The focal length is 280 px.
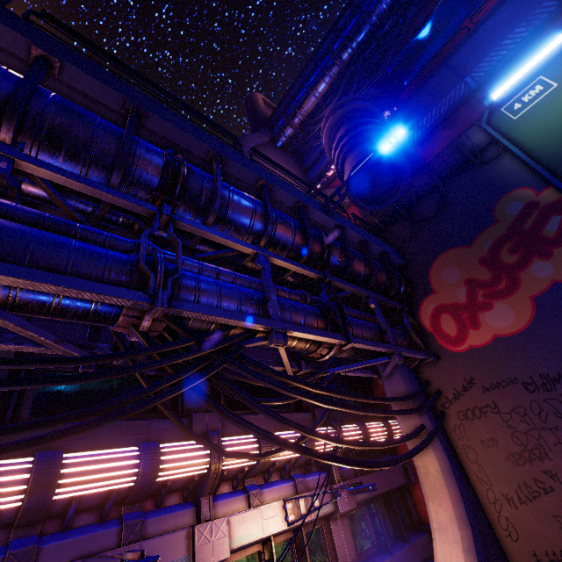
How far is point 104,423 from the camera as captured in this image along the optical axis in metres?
3.67

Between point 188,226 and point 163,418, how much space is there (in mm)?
5587

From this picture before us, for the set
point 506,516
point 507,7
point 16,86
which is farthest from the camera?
point 507,7

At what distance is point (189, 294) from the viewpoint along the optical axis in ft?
17.7

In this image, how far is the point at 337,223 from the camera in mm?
10062

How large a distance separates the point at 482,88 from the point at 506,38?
211 cm

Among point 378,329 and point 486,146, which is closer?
point 378,329

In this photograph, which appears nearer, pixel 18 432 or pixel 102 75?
pixel 18 432

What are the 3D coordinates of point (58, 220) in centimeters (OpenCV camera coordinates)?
(-419, -113, 529)

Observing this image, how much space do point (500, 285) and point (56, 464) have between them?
13542 mm

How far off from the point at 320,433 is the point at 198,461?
10.3 ft

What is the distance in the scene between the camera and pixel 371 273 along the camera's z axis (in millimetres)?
10578

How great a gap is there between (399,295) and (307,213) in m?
5.62

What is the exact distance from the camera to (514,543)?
837cm

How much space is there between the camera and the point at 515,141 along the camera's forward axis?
1043 centimetres

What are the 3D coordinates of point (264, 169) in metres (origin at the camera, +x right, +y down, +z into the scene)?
(-0.49, -3.32, 8.40)

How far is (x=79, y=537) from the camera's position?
219 inches

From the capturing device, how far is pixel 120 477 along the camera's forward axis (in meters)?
5.88

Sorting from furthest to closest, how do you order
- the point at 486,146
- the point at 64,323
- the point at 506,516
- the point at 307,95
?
the point at 307,95, the point at 486,146, the point at 506,516, the point at 64,323

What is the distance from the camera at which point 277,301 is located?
645cm

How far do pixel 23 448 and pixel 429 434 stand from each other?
1022 cm

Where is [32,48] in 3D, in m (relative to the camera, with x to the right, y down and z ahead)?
(-4.35, -4.07, 4.93)

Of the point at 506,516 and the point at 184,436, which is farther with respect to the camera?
the point at 506,516
